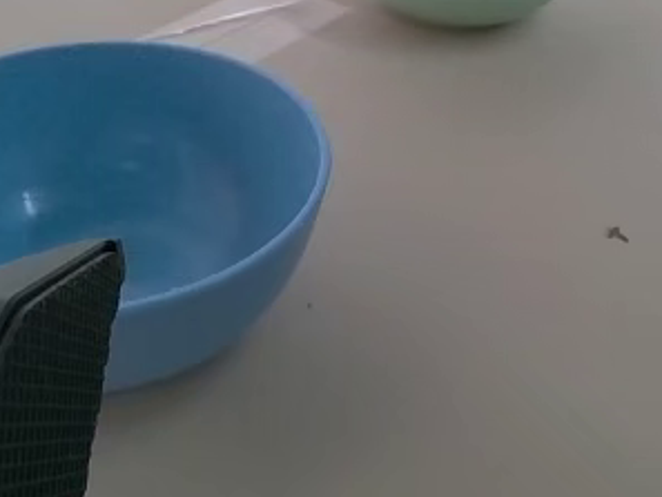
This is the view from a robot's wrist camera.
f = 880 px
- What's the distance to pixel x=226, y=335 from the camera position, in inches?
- That's 9 inches.
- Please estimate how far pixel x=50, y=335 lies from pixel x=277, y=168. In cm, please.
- They're about 19 centimeters apart.
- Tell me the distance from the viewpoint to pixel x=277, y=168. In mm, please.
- Close to 268 millimeters.
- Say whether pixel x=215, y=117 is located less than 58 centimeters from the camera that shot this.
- yes
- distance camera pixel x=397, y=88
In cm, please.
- Roughly 40 centimeters from the viewpoint.
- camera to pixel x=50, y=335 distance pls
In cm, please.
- Maybe 8 centimeters.
